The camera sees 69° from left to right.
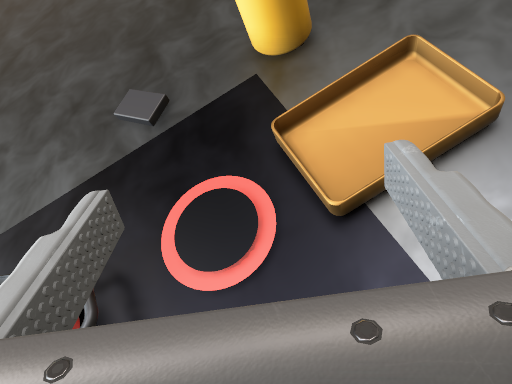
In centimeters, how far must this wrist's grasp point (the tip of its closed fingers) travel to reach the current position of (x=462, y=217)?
8.1

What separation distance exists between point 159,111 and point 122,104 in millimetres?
52

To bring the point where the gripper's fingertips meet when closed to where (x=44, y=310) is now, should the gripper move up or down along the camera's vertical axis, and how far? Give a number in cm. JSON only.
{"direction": "down", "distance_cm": 3.5}

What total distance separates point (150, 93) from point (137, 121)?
0.122ft

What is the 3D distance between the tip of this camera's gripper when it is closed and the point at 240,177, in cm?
19.9

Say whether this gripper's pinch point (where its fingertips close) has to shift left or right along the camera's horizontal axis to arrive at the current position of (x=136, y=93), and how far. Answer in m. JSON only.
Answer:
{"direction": "left", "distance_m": 0.139}

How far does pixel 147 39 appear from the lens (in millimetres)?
515

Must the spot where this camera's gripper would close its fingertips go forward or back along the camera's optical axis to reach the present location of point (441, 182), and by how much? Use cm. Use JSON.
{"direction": "back", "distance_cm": 4.2}

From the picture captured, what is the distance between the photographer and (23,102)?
21.01 inches

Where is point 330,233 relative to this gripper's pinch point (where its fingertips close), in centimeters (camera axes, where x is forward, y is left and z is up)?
(14.8, -6.4, -3.5)

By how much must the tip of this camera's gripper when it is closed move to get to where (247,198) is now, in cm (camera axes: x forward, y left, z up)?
(18.1, 0.4, -0.8)

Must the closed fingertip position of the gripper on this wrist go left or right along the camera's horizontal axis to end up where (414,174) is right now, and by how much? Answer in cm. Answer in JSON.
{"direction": "right", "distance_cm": 5.5}

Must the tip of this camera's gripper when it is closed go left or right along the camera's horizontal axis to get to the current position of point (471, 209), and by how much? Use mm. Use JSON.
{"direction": "right", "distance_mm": 60}

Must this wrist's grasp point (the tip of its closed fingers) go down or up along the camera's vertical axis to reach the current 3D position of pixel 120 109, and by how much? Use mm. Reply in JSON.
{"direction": "up", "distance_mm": 96}

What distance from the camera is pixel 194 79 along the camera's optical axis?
1.455 ft

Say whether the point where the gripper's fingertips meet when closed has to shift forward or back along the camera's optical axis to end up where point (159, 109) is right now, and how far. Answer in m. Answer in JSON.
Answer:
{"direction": "forward", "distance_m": 0.273}

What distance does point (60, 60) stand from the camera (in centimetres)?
55.8

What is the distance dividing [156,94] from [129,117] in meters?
0.041

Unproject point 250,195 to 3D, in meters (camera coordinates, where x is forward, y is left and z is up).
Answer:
(0.338, 0.005, -0.003)

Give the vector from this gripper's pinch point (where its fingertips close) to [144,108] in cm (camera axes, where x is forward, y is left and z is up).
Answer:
(27.4, 12.4, 9.4)
